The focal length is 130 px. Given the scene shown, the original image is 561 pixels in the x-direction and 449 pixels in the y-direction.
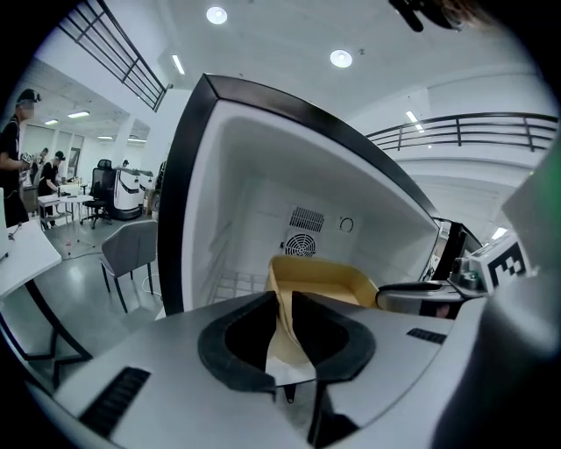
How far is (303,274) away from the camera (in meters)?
0.156

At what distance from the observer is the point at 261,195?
0.925ft

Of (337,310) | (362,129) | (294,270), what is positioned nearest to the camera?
(337,310)

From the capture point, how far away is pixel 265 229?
30.4 cm

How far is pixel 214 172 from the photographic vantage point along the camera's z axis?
0.085 m

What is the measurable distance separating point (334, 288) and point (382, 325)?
136mm

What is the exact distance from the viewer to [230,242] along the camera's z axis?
28.6 cm

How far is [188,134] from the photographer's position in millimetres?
63

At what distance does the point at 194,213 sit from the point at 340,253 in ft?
1.251

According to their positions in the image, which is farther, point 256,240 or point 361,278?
point 256,240

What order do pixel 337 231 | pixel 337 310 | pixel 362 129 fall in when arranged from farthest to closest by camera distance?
pixel 362 129, pixel 337 231, pixel 337 310

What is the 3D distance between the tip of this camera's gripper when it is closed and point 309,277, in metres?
0.057

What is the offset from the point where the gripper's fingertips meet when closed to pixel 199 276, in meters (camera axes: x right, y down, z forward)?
(-0.084, -0.007, -0.005)

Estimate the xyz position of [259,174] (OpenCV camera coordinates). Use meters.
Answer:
(-0.049, -0.106, 0.262)

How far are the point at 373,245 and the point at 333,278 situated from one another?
8.37 inches

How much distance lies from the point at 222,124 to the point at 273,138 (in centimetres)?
3.8

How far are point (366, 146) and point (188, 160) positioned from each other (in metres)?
0.133

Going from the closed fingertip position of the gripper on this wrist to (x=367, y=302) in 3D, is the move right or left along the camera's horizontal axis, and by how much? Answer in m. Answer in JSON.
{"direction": "right", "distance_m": 0.112}

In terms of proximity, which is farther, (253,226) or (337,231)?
(337,231)

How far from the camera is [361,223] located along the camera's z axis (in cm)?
35.7

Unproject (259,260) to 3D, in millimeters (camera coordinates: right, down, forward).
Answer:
(-56, 86, 320)

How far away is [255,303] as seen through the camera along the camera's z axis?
8.2 cm

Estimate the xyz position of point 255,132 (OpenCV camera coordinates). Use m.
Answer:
(-0.020, -0.068, 0.084)

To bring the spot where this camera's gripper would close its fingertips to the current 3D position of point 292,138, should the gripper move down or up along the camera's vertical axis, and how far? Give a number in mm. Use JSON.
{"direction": "up", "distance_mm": 117}

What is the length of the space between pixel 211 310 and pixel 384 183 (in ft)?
0.559

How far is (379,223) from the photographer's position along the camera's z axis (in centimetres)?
29.8

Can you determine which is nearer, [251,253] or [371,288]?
[371,288]
